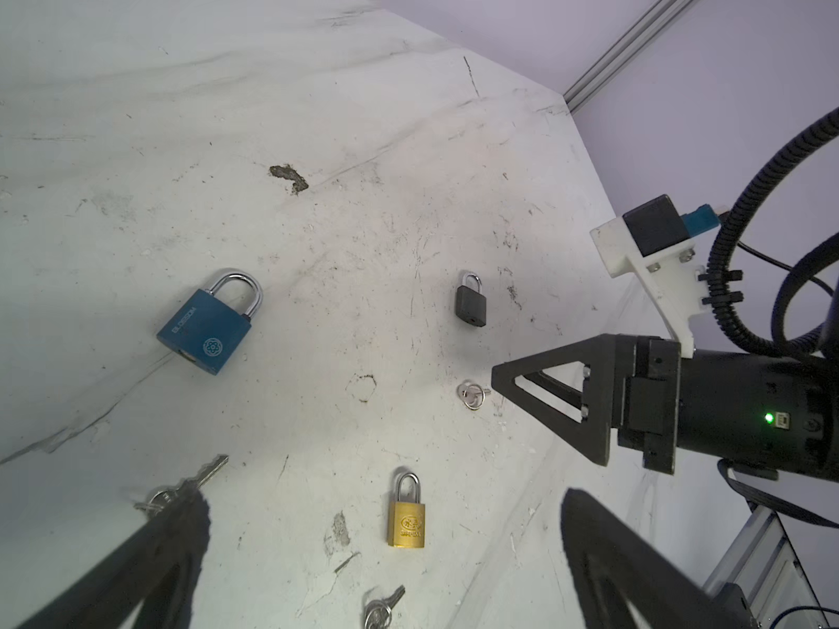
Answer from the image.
> To withdraw sideways from the dark padlock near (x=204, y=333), should the gripper move to the left or to the right?
right
> Compared with the dark padlock, is the key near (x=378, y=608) on the right or the left in the picture?
right
> Using the key as the anchor, which vertical direction in the image is the dark padlock? Answer up or down.
up
> If the gripper moves 3 cm straight forward, do its fingertips overshoot the position level with the key? Return a boolean.
false
